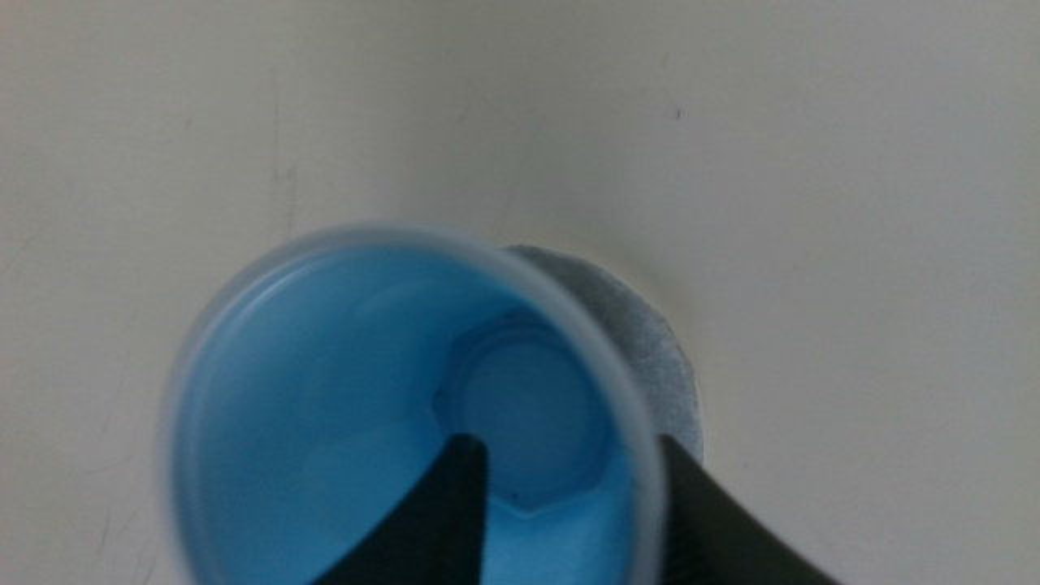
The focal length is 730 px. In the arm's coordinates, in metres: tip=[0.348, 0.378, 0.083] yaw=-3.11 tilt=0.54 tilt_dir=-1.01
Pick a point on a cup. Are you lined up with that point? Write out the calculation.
Cup: at (387, 340)
Where the gripper would land: (604, 460)
Gap right in the picture ≈ -0.045 m
Gap up in the picture ≈ 0.025 m
Picture right, in the arm's axes = (cos(yaw), sin(yaw)) = (cos(-3.11), sin(-3.11)) = (-1.000, -0.032)
Picture up, in the arm's axes = (-sin(yaw), cos(yaw)) = (0.032, -1.000)
Move = gap right × picture right + gap up × picture up = -0.045 × (-1.000, -0.032) + 0.025 × (0.032, -1.000) = (0.046, -0.024) m
Target = tip + move = (0.348, 0.378) + (0.046, -0.024) = (0.394, 0.354) m
Distance to move = √(0.046² + (-0.024)²) = 0.052 m
Lined up (within 0.02 m)? 0.052 ≥ 0.02, so no
